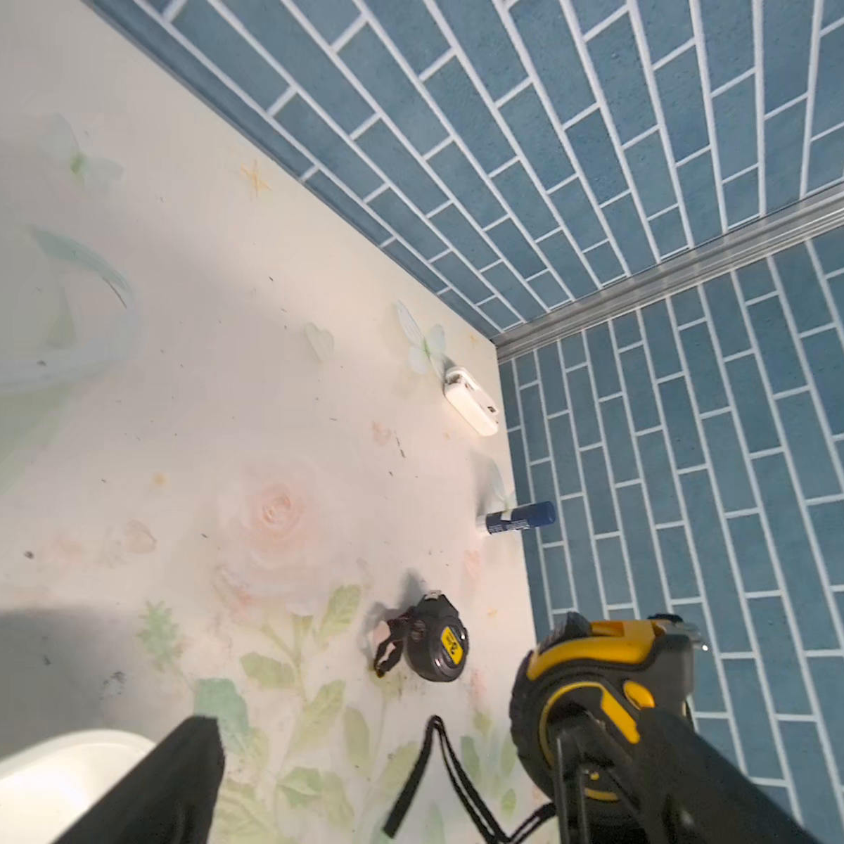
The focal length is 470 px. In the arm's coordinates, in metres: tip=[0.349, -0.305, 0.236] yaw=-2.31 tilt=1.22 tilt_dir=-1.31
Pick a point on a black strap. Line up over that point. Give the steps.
Black strap: at (427, 761)
Going straight down, the gripper lands at: (13, 707)
Error right in the picture: about 0.324 m
Error up in the picture: about -0.047 m
Picture right, in the arm's axes = (cos(yaw), sin(yaw)) = (cos(-2.31), sin(-2.31)) = (-0.674, -0.739)
Picture up, in the arm's axes = (-sin(yaw), cos(yaw)) = (0.739, -0.674)
Move = error right * picture right + error up * picture up = 0.324 * (-0.674, -0.739) + (-0.047) * (0.739, -0.674) = (-0.253, -0.208) m
New position = tip + move = (0.349, -0.305) + (-0.253, -0.208) = (0.096, -0.513) m
Length of the move = sqrt((-0.253)^2 + (-0.208)^2) = 0.328 m
Lined up before the move (within 0.02 m)? 0.328 >= 0.02, so no
